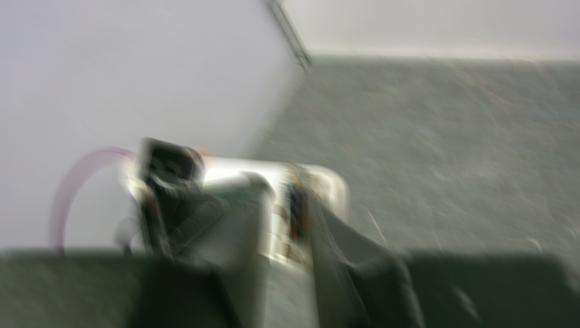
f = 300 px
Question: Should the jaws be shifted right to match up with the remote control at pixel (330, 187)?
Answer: Yes

